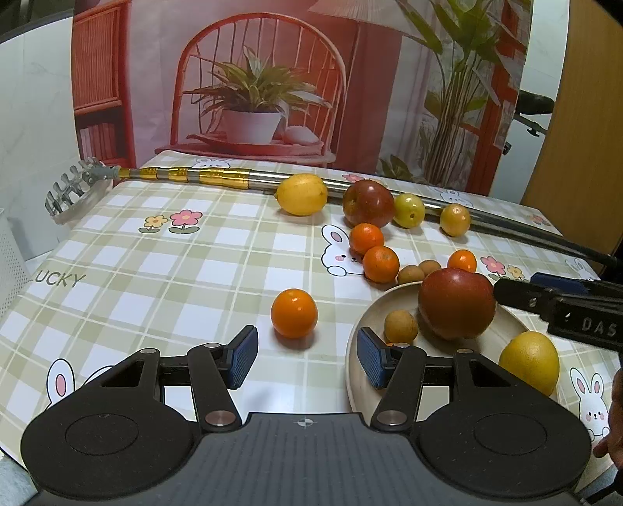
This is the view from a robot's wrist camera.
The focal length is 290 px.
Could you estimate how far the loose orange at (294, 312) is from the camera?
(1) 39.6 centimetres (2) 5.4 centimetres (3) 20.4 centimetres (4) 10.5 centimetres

3

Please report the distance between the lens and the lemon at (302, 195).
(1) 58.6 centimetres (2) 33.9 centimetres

2

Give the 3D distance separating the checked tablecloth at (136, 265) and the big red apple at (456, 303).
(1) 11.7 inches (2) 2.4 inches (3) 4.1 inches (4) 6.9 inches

1

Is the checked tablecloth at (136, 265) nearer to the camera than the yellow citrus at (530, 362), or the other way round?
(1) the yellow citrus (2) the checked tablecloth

1

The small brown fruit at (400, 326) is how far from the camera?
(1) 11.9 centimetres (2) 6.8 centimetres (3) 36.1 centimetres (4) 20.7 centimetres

4

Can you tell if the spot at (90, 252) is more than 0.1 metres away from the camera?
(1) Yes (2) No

1

